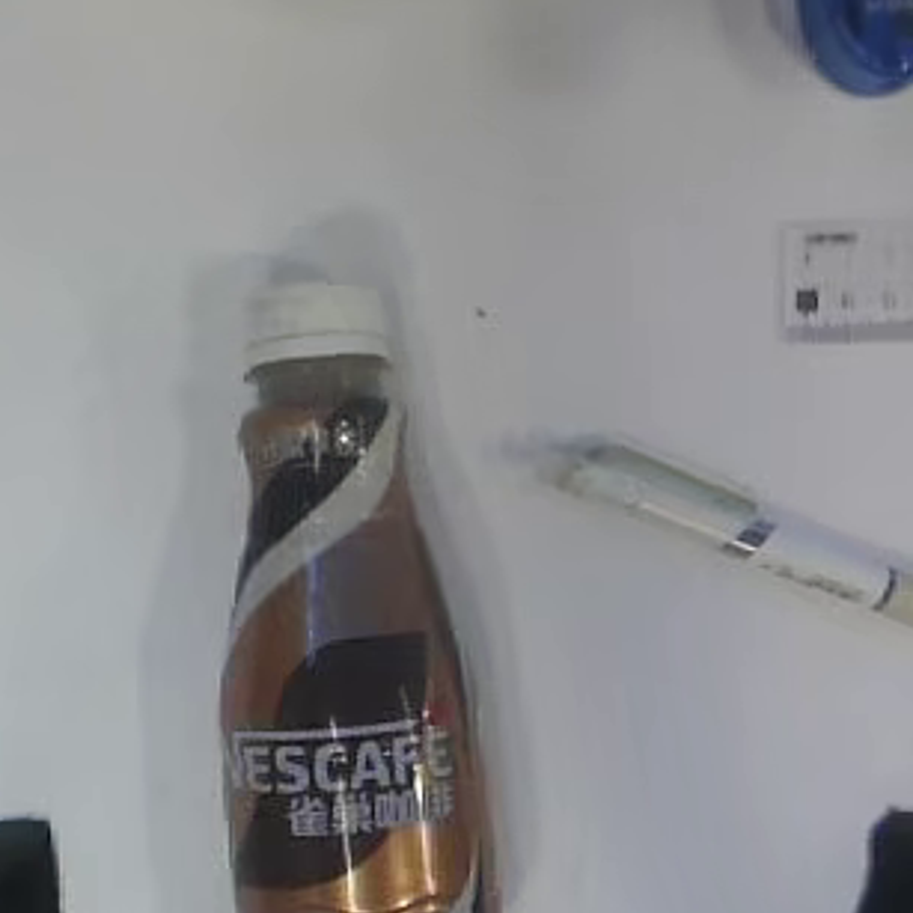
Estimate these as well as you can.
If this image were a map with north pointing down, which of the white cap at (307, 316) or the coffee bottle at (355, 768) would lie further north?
the coffee bottle
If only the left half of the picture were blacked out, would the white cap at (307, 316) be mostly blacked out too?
yes
